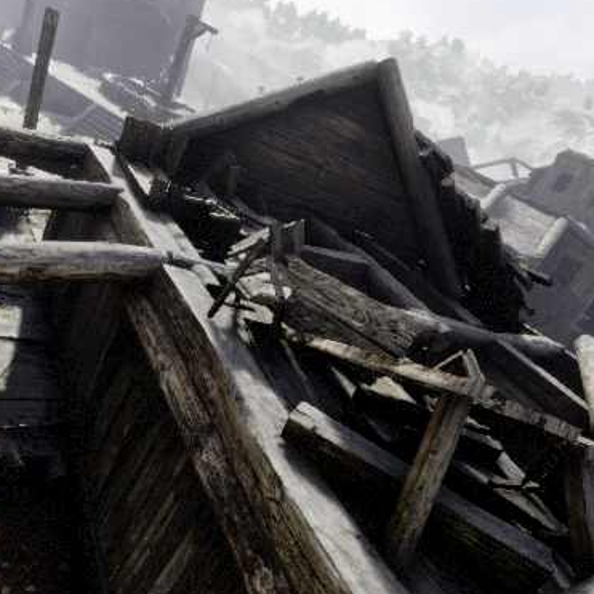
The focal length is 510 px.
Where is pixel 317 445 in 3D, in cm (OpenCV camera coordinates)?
(14, 107, 357)

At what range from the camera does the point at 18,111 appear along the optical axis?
22.9m

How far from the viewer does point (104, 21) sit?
132 ft

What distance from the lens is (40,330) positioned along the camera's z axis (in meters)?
8.46

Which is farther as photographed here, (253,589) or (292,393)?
(292,393)

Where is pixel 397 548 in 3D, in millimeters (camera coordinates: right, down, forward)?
(600, 1517, 2981)

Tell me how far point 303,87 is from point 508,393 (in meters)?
6.60

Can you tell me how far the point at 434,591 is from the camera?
3.05 m

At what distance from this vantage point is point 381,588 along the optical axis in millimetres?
2768

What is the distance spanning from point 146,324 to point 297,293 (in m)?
1.75

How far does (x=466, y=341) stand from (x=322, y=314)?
4436 mm

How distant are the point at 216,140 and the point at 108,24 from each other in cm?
3733

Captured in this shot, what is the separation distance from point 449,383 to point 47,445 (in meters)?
5.53

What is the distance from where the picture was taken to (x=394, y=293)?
30.4ft

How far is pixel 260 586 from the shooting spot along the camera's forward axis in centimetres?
305

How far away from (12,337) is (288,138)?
21.3 feet

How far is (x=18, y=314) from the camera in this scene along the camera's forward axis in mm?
8665

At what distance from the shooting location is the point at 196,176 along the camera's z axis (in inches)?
399

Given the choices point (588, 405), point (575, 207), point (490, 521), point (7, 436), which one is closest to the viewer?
point (490, 521)

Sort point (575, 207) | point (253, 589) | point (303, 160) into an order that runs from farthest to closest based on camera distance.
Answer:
point (575, 207) → point (303, 160) → point (253, 589)

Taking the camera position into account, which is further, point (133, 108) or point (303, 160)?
point (133, 108)

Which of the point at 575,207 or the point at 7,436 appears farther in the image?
the point at 575,207

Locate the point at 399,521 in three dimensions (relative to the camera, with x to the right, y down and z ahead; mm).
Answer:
(617, 1375, 3051)
